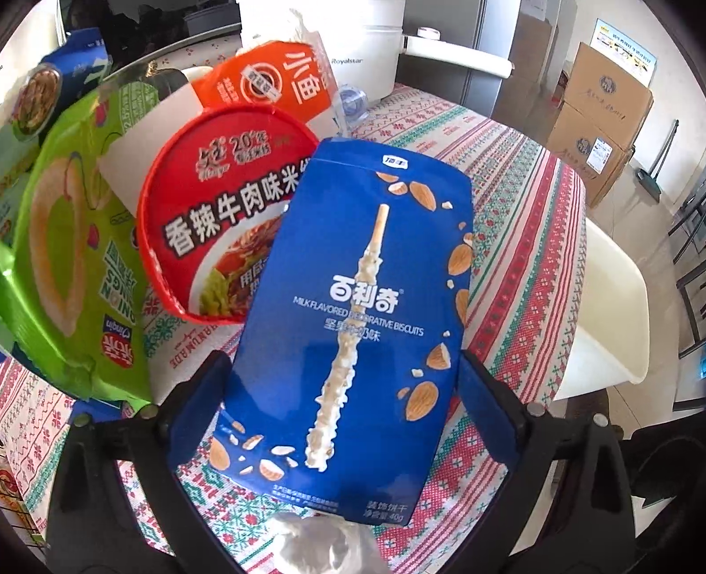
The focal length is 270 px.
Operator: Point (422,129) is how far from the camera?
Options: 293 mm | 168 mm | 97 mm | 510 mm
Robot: 293 mm
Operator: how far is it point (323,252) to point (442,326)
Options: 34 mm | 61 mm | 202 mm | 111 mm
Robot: 61 mm
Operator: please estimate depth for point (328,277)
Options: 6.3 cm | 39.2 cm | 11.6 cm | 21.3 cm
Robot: 11.6 cm
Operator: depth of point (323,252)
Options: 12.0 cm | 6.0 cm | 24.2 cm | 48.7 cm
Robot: 12.0 cm
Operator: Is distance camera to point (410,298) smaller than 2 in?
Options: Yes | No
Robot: No
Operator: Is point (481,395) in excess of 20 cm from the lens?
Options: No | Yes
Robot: No
